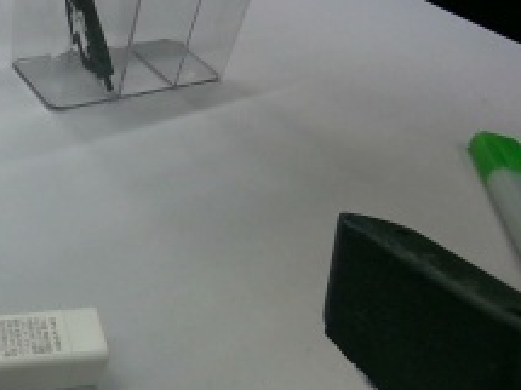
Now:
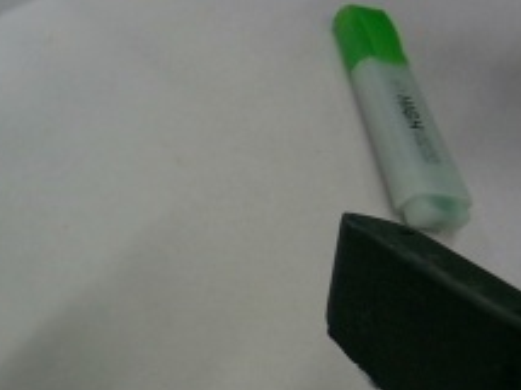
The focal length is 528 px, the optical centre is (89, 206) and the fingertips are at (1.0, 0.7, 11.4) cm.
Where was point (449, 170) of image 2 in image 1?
out of view
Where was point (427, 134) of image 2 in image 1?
out of view
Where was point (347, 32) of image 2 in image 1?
[482, 150]
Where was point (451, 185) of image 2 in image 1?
out of view
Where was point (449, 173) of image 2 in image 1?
out of view
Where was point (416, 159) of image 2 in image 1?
out of view
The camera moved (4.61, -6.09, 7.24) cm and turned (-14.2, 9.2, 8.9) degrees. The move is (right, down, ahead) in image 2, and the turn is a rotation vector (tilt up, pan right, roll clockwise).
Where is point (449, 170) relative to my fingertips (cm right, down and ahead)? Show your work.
Same point in image 1: out of view, so can't triangulate
Depth by eye ~ 19.1 cm
Right of the camera ~ 13.2 cm
Down from the camera ~ -1.3 cm
From the fingertips = (right, down, depth) - fingertips = (13.2, -1.3, 19.1) - (1.0, 0.7, 11.4) = (12.2, -2.0, 7.7) cm
Would the fingertips close on that exact spot? no
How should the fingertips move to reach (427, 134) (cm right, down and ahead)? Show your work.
Same point in image 1: out of view, so can't triangulate
Depth by eye ~ 20.1 cm
Right of the camera = (x - centre x) * depth / focal length = (427 - 89) * 20.1 / 528 = 12.9 cm
Down from the camera = (y - centre y) * depth / focal length = (134 - 206) * 20.1 / 528 = -2.7 cm
From the fingertips = (right, down, depth) - fingertips = (12.9, -2.7, 20.1) - (1.0, 0.7, 11.4) = (11.9, -3.4, 8.7) cm
Would the fingertips close on that exact spot? no
